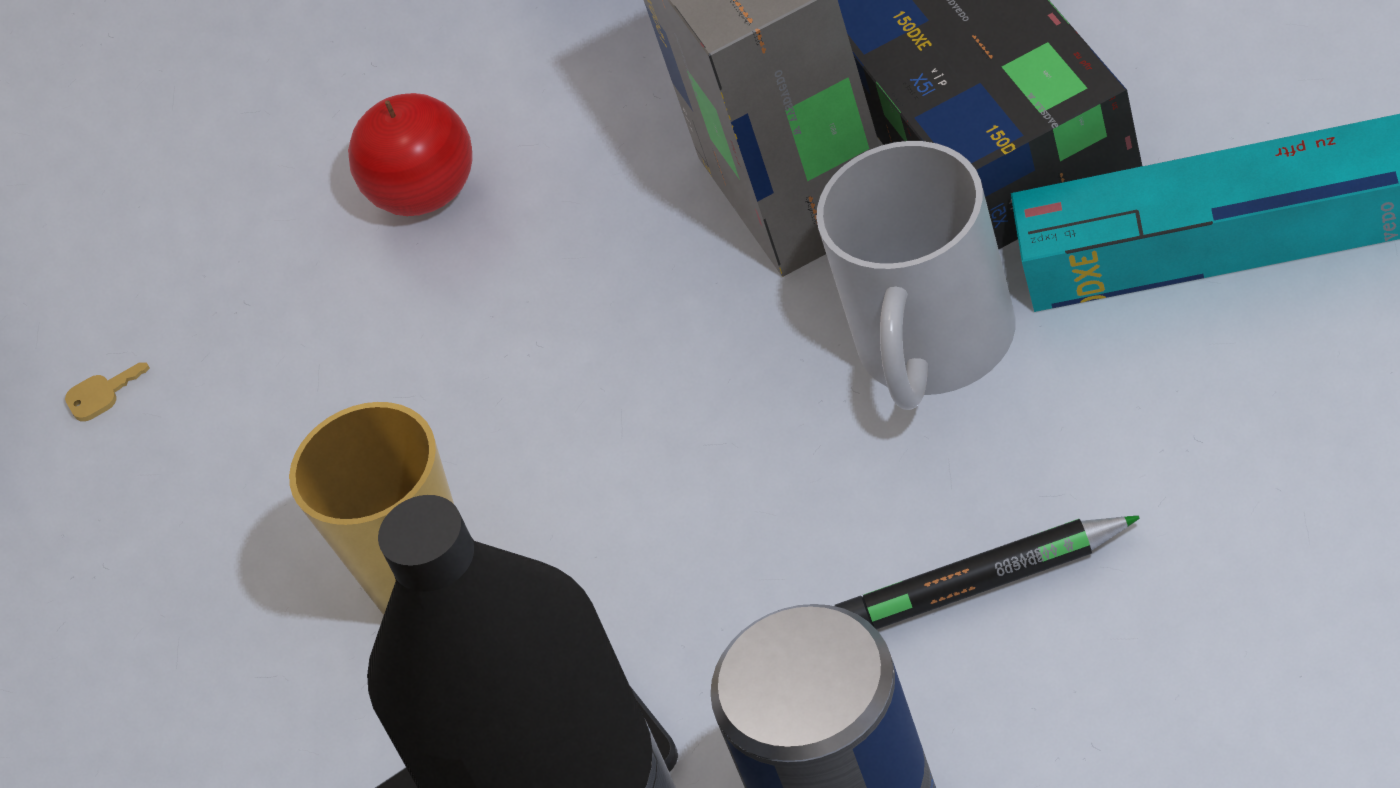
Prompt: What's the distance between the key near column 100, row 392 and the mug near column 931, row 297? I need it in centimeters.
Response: Roughly 44 centimetres in a straight line.

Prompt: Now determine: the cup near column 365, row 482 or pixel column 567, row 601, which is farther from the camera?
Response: That would be the cup near column 365, row 482.

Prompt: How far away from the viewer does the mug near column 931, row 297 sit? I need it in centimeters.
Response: Somewhere near 151 centimetres.

